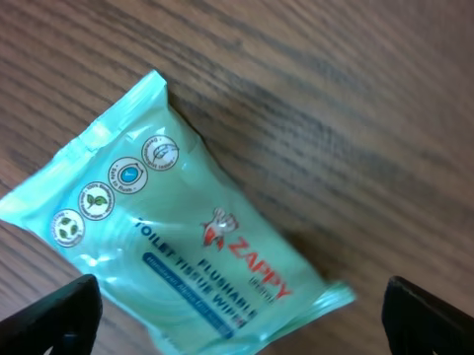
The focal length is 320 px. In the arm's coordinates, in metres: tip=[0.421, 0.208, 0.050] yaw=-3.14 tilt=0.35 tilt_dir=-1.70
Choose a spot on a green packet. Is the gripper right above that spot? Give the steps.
Green packet: at (131, 202)
Where the gripper would land: (236, 257)
Offset right in the image: about -0.040 m
Offset up in the image: about 0.022 m
Image right, in the arm's axes = (cos(yaw), sin(yaw)) = (cos(-3.14), sin(-3.14)) = (-1.000, -0.002)
Image up, in the arm's axes = (-sin(yaw), cos(yaw)) = (0.002, -1.000)
Move = offset right * image right + offset up * image up = -0.040 * (-1.000, -0.002) + 0.022 * (0.002, -1.000) = (0.040, -0.022) m
New position = tip + move = (0.421, 0.208) + (0.040, -0.022) = (0.461, 0.186) m
Length of the move = sqrt(0.040^2 + (-0.022)^2) = 0.046 m
Lined up (within 0.02 m)? 0.046 >= 0.02, so no
